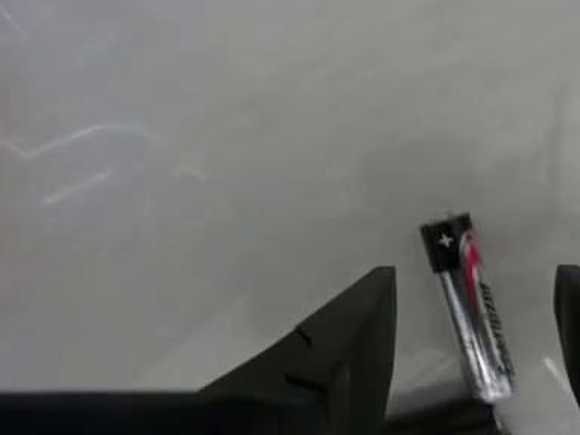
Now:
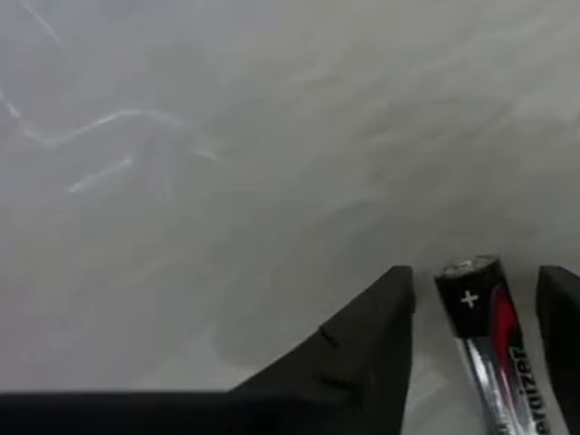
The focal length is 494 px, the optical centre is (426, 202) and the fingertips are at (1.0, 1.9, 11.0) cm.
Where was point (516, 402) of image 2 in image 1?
[480, 324]
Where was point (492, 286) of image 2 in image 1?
[462, 232]
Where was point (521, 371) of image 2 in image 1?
[484, 299]
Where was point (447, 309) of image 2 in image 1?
[429, 254]
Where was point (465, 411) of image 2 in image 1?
[440, 353]
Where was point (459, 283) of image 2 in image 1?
[437, 228]
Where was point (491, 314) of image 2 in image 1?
[460, 253]
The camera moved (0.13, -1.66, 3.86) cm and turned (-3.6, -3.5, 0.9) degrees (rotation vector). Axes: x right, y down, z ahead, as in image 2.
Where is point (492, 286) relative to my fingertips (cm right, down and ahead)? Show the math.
In image 1: (462, 232)
Lens distortion: small
Corrected for the turn = (462, 232) rotated by (3.6, 3.5, -0.9) degrees = (493, 200)
Parallax in y = 200 - 286 = -86 px
Pixels from centre = 200 - 202 = -2 px
Depth = (focal length * move down - pixels from centre * move ahead) / parallax = (494 * (-1.66) - (-2) * 3.86) / (-86) = (-820.04 - (-7.72)) / (-86) = -812.32 / (-86) = 9.4 cm
Right of the camera = (x - centre x) * depth / focal length = (492 - 426) * 9.4 / 494 = 1.3 cm
Down from the camera = (y - centre y) * depth / focal length = (286 - 202) * 9.4 / 494 = 1.6 cm
From the fingertips = (right, down, depth) - fingertips = (1.3, 1.6, 9.4) - (1.0, 1.9, 11.0) = (0.3, -0.3, -1.6) cm
Is that point where the fingertips would close? yes
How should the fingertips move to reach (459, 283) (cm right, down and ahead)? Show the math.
In image 1: (437, 228)
Lens distortion: small
Corrected for the turn = (437, 228) rotated by (3.6, 3.5, -0.9) degrees = (467, 197)
Parallax in y = 197 - 283 = -86 px
Pixels from centre = 197 - 202 = -5 px
Depth = (focal length * move down - pixels from centre * move ahead) / parallax = (494 * (-1.66) - (-5) * 3.86) / (-86) = (-820.04 - (-19.3)) / (-86) = -800.74 / (-86) = 9.3 cm
Right of the camera = (x - centre x) * depth / focal length = (459 - 426) * 9.3 / 494 = 0.6 cm
Down from the camera = (y - centre y) * depth / focal length = (283 - 202) * 9.3 / 494 = 1.5 cm
From the fingertips = (right, down, depth) - fingertips = (0.6, 1.5, 9.3) - (1.0, 1.9, 11.0) = (-0.4, -0.4, -1.7) cm
Is that point where the fingertips would close? yes
